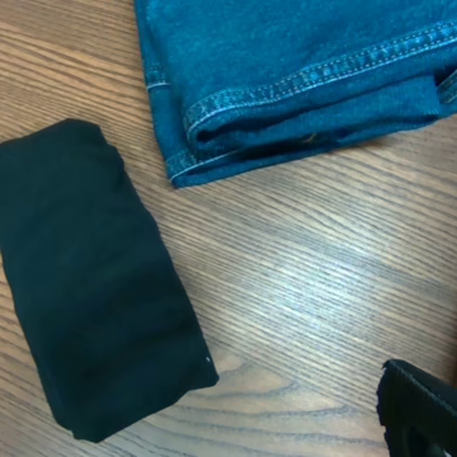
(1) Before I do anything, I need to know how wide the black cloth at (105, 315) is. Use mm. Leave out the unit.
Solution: 99
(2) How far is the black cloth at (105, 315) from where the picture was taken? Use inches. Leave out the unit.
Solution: 9.4
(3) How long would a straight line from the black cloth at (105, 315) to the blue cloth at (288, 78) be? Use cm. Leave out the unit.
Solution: 16.5
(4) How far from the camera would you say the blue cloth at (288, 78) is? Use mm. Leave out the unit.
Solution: 216
